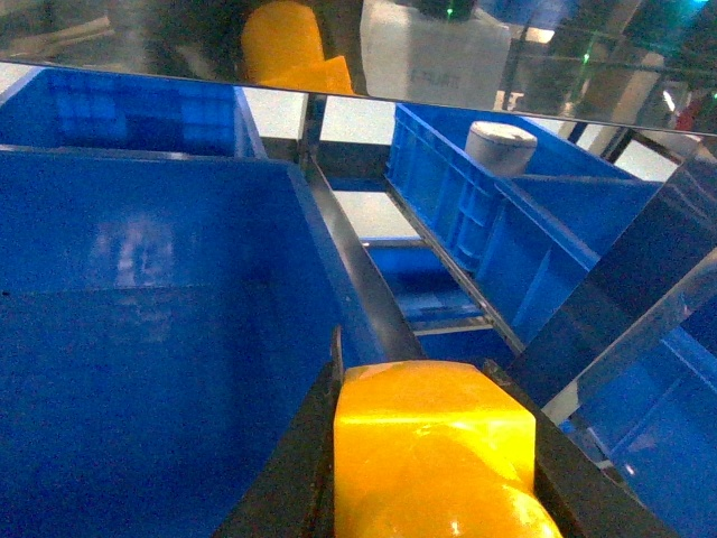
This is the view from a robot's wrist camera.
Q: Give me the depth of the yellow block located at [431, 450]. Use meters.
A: Approx. 0.069 meters.
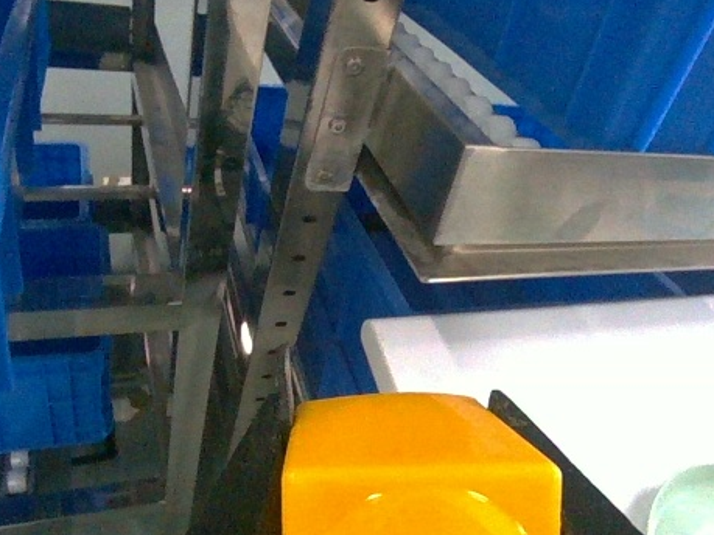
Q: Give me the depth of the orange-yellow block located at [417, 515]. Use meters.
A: Approx. 0.069 meters.
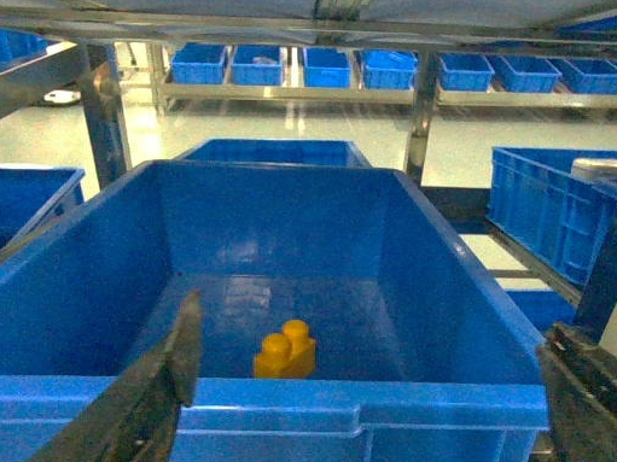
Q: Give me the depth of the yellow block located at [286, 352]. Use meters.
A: Approx. 0.463 meters.
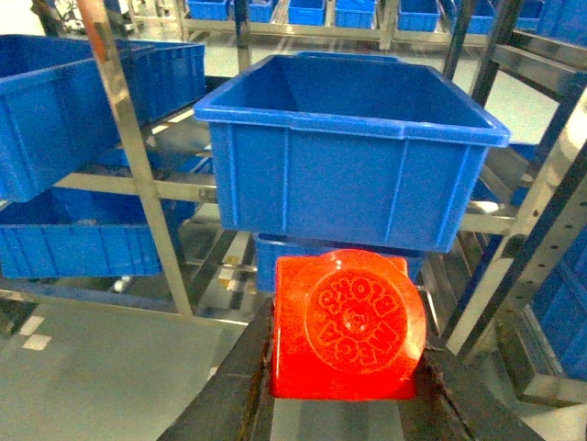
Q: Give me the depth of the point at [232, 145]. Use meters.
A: Approx. 0.438 meters.
